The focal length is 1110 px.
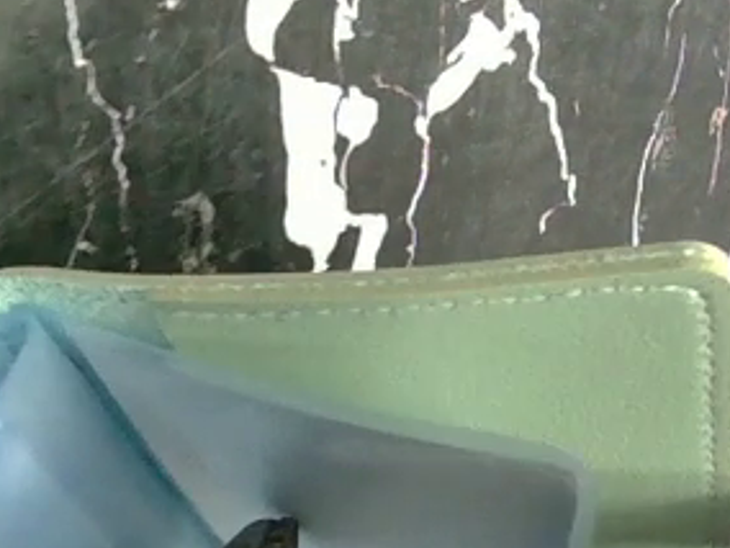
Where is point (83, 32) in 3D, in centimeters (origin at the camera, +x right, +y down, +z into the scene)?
(-2.9, -2.5, 12.3)

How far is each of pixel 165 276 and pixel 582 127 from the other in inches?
3.47

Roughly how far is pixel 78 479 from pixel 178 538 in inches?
0.98

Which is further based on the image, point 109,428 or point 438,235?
point 438,235

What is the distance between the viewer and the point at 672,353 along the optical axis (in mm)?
128

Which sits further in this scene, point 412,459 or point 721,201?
point 721,201

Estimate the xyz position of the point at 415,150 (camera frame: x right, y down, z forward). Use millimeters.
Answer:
(8, -18, 169)

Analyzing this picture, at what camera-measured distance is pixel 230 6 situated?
0.135m

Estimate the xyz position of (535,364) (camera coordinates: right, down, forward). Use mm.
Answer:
(20, 11, 131)

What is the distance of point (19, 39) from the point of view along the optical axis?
118 millimetres

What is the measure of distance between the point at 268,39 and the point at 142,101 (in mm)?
19

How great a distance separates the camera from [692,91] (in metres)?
0.223

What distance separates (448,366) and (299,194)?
0.037 metres

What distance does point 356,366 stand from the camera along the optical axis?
13.6cm

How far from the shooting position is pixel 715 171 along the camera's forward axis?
0.802 feet

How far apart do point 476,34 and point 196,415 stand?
0.231 feet

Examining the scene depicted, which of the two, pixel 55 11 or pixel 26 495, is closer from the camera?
pixel 55 11

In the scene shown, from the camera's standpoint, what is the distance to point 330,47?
14.9 cm

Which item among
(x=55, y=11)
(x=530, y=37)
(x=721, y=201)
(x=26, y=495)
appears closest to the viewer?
(x=55, y=11)

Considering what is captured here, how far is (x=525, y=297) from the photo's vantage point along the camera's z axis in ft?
0.419

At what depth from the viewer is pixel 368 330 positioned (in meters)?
0.133

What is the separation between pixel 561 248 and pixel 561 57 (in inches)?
1.60

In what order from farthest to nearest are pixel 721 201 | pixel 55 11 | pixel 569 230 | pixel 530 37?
pixel 721 201
pixel 569 230
pixel 530 37
pixel 55 11
